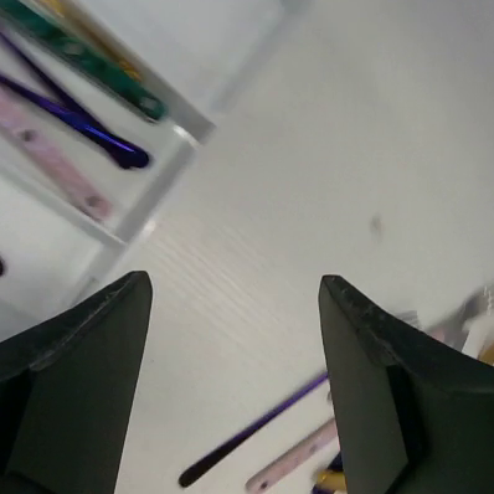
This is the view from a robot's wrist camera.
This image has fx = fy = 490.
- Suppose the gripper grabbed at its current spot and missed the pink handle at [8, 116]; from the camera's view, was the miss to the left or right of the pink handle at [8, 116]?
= right
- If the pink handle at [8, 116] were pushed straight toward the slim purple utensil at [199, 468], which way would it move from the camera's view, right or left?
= right
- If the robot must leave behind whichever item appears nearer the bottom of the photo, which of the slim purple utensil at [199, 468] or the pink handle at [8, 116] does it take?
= the pink handle
